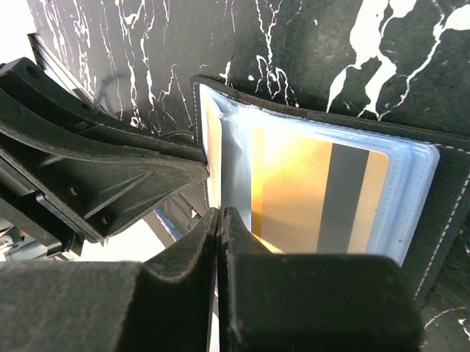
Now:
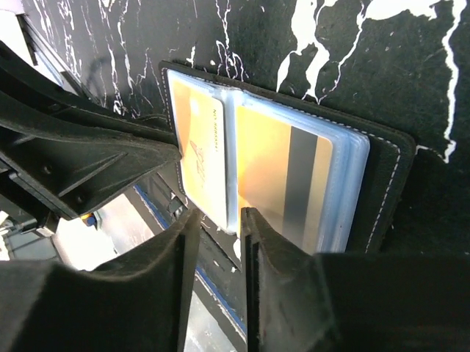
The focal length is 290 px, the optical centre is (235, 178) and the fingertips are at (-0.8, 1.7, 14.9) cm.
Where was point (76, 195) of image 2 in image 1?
[100, 216]
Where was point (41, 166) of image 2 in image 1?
[67, 188]
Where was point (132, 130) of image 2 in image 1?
[159, 148]
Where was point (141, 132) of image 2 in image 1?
[168, 149]
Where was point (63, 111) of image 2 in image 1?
[90, 129]
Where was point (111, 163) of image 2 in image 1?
[138, 183]
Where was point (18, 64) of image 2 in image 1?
[47, 83]
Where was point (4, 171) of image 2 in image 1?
[31, 192]
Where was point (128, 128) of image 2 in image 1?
[155, 146]
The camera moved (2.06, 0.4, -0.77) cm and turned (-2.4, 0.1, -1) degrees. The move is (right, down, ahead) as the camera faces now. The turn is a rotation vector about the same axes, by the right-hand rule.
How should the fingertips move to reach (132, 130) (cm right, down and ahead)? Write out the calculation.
In image 1: (159, 148)
Lens distortion: small
Corrected for the turn = (159, 148) rotated by (2.4, -0.1, 1) degrees = (159, 134)
Disparity in x = 159 - 132 = 27 px
Pixels from centre = 159 - 235 = -76 px
Depth = (focal length * move right - pixels from centre * move ahead) / disparity = (290 * 2.06 - (-76) * (-0.77)) / 27 = (597.4 - 58.52) / 27 = 538.88 / 27 = 20.0 cm
Right of the camera = (x - centre x) * depth / focal length = (132 - 235) * 20.0 / 290 = -7.1 cm
Down from the camera = (y - centre y) * depth / focal length = (130 - 178) * 20.0 / 290 = -3.3 cm
From the fingertips = (right, down, depth) - fingertips = (-7.1, -3.3, 20.0) - (-0.8, 1.7, 14.9) = (-6.3, -5.0, 5.1) cm
Between the fingers? no
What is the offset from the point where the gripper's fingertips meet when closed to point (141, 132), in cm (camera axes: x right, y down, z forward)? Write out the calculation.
In image 1: (168, 149)
Lens distortion: small
Corrected for the turn = (168, 149) rotated by (2.4, -0.1, 1) degrees = (168, 135)
Disparity in x = 168 - 141 = 27 px
Pixels from centre = 168 - 235 = -67 px
Depth = (focal length * move right - pixels from centre * move ahead) / disparity = (290 * 2.06 - (-67) * (-0.77)) / 27 = (597.4 - 51.59) / 27 = 545.81 / 27 = 20.2 cm
Right of the camera = (x - centre x) * depth / focal length = (141 - 235) * 20.2 / 290 = -6.5 cm
Down from the camera = (y - centre y) * depth / focal length = (132 - 178) * 20.2 / 290 = -3.2 cm
From the fingertips = (right, down, depth) - fingertips = (-6.5, -3.2, 20.2) - (-0.8, 1.7, 14.9) = (-5.7, -4.9, 5.3) cm
Between the fingers? no
